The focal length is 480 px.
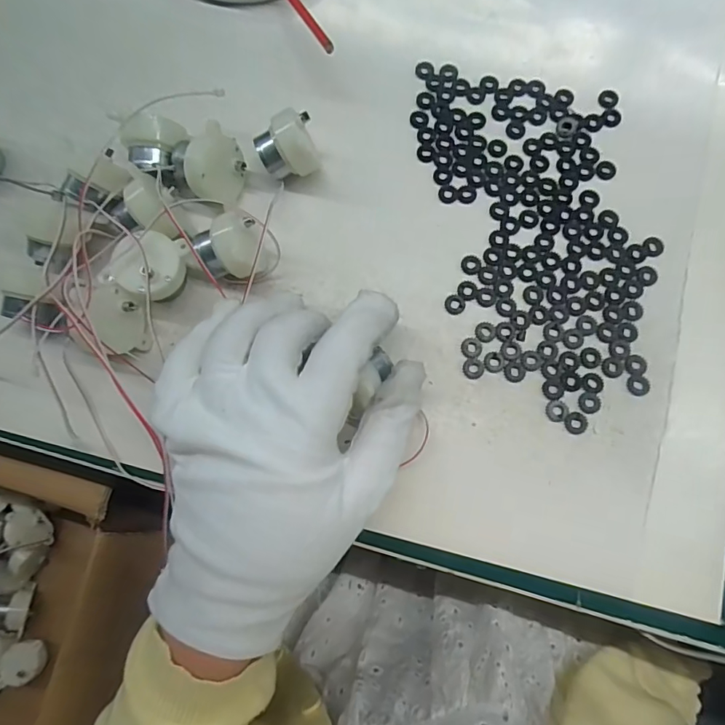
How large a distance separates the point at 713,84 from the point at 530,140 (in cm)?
11.0

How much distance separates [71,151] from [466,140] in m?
0.220

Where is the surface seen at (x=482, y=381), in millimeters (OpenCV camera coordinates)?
(60, 9, 243)

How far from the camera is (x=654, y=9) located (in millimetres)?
282

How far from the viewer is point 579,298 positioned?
250mm

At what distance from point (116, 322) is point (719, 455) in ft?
0.982

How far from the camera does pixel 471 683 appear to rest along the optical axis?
0.255 meters

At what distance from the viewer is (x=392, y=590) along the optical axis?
35.6 centimetres

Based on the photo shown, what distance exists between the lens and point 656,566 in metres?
0.226

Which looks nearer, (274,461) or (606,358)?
(274,461)

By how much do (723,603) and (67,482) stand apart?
34.7 cm

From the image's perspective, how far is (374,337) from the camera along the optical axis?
0.678 ft

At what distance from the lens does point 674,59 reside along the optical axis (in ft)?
0.904

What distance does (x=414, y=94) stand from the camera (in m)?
0.275

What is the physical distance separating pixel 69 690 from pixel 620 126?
0.449 meters

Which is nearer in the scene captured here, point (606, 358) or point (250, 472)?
point (250, 472)

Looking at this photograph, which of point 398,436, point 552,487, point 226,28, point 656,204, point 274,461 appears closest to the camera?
point 274,461

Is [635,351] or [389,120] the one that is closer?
[635,351]

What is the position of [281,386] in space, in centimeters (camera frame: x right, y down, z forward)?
(-3.3, 1.0, 19.8)

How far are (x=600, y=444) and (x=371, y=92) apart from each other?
22.8 centimetres

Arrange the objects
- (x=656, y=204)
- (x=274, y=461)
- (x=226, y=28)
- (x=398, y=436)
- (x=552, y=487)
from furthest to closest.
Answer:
(x=226, y=28) > (x=656, y=204) > (x=552, y=487) > (x=398, y=436) > (x=274, y=461)

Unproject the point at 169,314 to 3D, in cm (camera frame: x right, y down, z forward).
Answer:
(-10.2, -2.6, 25.3)

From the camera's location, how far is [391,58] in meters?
0.281
